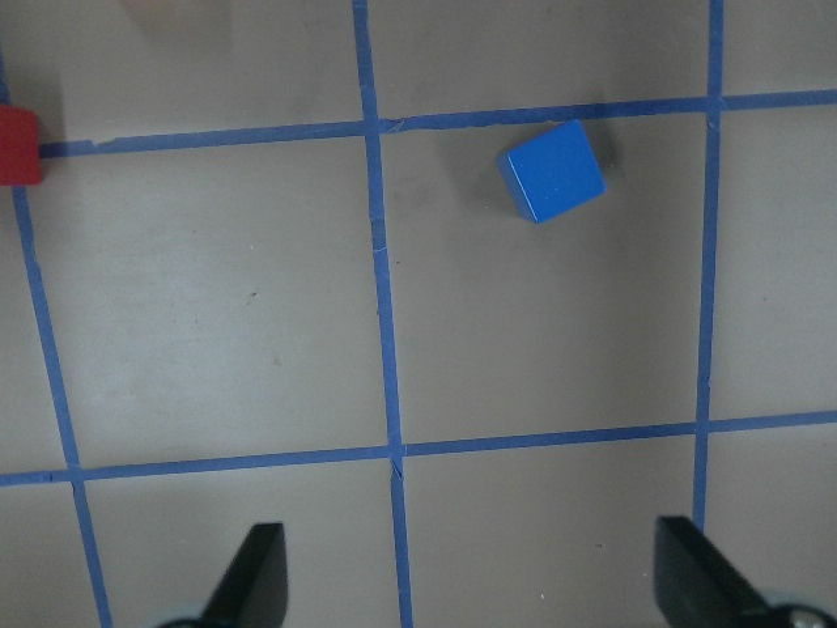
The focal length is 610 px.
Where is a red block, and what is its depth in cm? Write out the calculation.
Location: (18, 123)
Endpoints: (20, 109), (20, 185)
Size in the image = 185 - 109 = 76 px
Real size ≈ 4.8 cm
Distance = focal length * real size / size in the image = 610 * 4.8 / 76 = 38.5 cm
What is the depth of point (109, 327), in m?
0.440
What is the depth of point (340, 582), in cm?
49.2
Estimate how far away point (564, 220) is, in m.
0.433
